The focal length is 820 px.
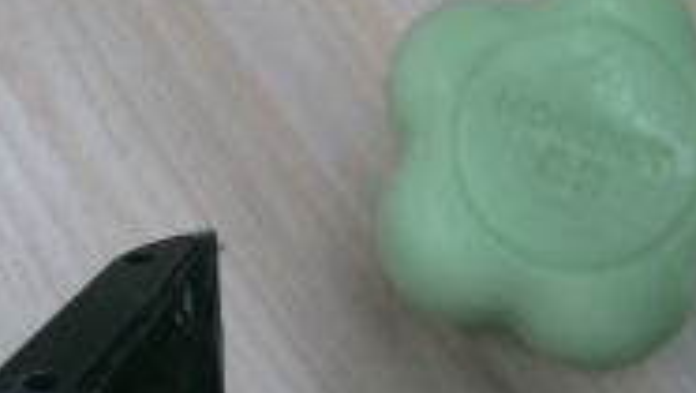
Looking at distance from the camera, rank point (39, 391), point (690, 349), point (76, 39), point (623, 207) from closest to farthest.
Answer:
point (39, 391) < point (623, 207) < point (690, 349) < point (76, 39)

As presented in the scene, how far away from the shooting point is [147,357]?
77mm

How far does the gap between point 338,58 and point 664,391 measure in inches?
3.51

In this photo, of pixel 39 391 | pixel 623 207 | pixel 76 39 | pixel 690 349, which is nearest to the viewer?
pixel 39 391

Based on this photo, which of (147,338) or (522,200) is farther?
(522,200)

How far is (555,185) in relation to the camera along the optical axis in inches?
4.67

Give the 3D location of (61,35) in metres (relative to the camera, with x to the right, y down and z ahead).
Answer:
(-0.056, -0.032, 0.168)

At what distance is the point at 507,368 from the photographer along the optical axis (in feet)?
0.488

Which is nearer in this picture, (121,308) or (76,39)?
(121,308)

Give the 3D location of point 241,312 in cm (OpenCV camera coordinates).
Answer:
(-2.0, 2.2, 15.5)

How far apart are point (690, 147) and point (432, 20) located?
4.5 centimetres

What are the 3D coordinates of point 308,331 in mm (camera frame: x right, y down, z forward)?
(-7, 25, 153)

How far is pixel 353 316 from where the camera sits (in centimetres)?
15.3

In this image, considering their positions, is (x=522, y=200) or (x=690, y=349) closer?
(x=522, y=200)

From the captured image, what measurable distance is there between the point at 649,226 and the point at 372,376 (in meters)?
0.060

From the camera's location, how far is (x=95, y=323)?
2.98 inches

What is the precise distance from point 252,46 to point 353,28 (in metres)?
0.020

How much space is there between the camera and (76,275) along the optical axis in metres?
0.159

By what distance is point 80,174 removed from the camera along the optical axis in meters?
0.162

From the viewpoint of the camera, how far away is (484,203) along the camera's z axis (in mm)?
119

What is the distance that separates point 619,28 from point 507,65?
19 millimetres

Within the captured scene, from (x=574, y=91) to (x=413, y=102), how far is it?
25 mm

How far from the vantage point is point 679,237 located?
0.116 m
